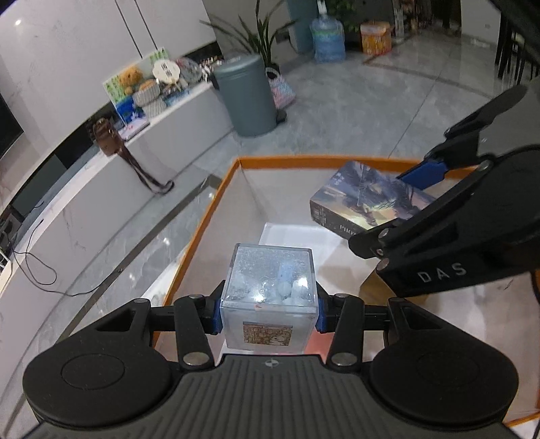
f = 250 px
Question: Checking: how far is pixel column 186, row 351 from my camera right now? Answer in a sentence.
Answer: From the lens, pixel column 186, row 351 is about 6.3 centimetres away.

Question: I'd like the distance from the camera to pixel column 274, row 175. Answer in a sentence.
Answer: The camera's distance to pixel column 274, row 175 comes out to 26.1 centimetres.

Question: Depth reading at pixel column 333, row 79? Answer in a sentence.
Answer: Seen from the camera, pixel column 333, row 79 lies at a depth of 151.0 centimetres.

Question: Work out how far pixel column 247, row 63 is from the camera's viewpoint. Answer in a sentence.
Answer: The camera's distance to pixel column 247, row 63 comes out to 94.7 centimetres.

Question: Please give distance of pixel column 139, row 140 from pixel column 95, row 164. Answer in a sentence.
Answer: In the real scene, pixel column 139, row 140 and pixel column 95, row 164 are separated by 25.4 centimetres, point to point.

